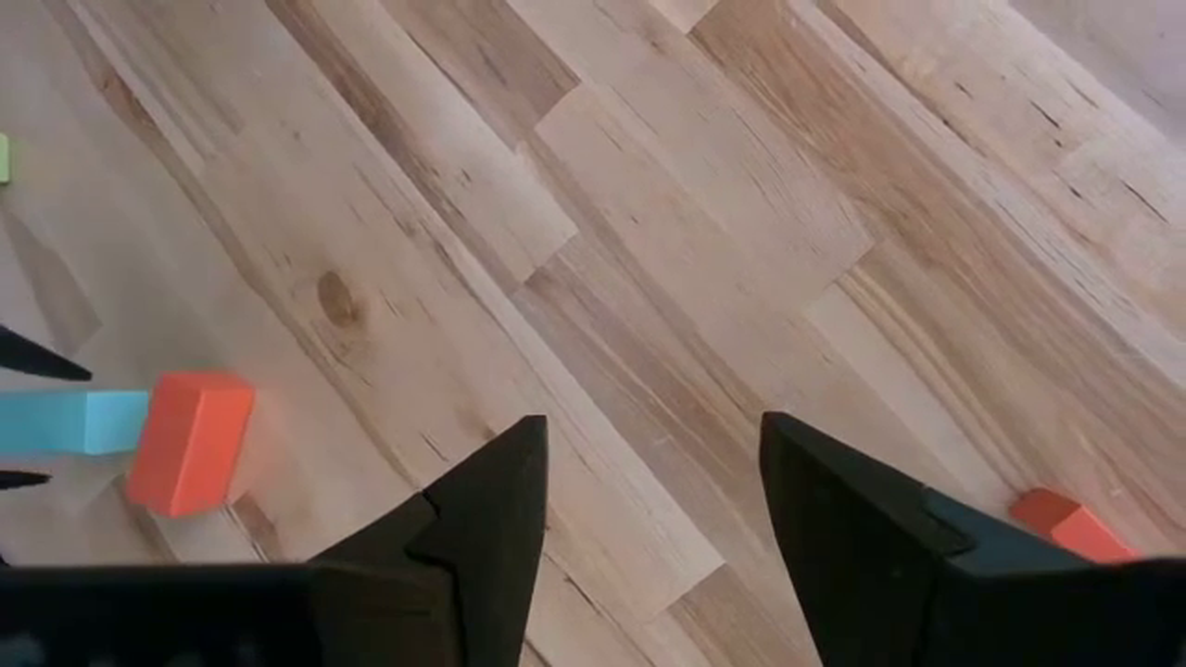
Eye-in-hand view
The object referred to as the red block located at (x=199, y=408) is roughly 0.07 m long.
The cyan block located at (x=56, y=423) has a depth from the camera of 0.29 m.
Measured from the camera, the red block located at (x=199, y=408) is 0.27 m away.
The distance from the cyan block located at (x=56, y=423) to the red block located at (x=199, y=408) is 0.08 m.
